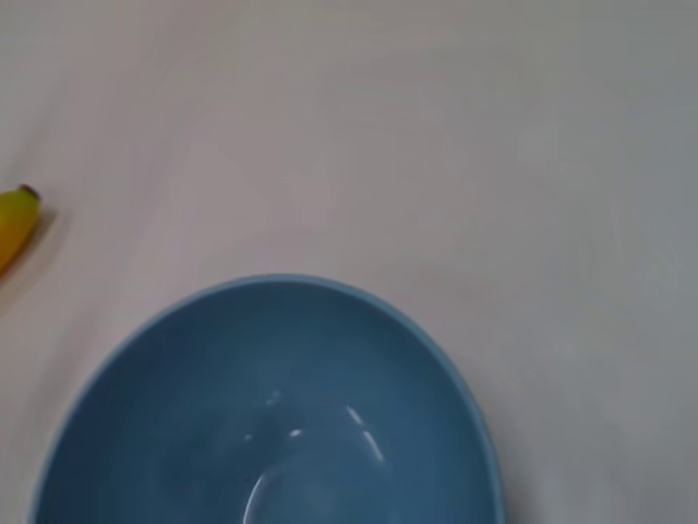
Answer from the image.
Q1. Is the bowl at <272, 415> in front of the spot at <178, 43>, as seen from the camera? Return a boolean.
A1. True

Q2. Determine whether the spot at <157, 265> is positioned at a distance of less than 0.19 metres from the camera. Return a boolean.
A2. False

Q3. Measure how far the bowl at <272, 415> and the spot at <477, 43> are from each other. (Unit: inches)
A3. About 8.3 inches.

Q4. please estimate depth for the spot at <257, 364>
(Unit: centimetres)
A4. About 23.9 centimetres.

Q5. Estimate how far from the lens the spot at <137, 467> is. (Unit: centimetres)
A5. About 23.0 centimetres.

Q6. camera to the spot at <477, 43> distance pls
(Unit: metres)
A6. About 0.336 metres.

